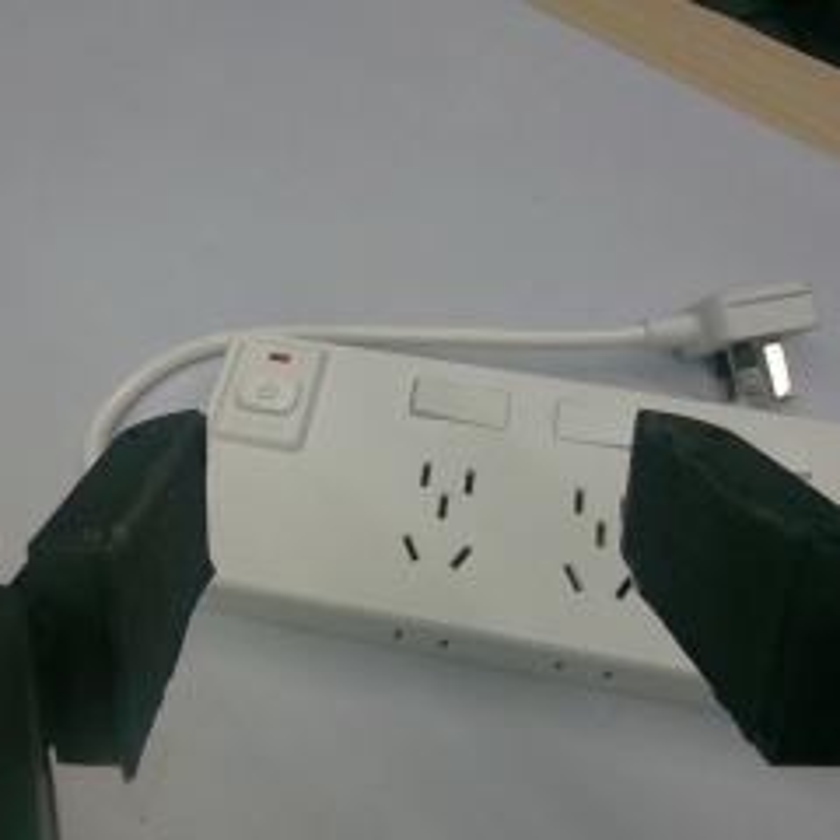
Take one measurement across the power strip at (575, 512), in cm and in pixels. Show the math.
Physical size ≈ 8.8 cm
Edges: (550, 673), (595, 386)
Apparent size = √((595 - 550)² + (673 - 386)²) = 291 px
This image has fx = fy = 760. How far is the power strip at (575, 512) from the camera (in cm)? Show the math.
Depth = focal length · physical size / apparent size = 760 · 8.8 / 291 = 23.0 cm
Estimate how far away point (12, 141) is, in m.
0.349
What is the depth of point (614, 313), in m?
0.285
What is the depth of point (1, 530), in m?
0.243
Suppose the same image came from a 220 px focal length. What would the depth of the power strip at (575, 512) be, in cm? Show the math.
Depth = focal length · physical size / apparent size = 220 · 8.8 / 291 = 6.7 cm
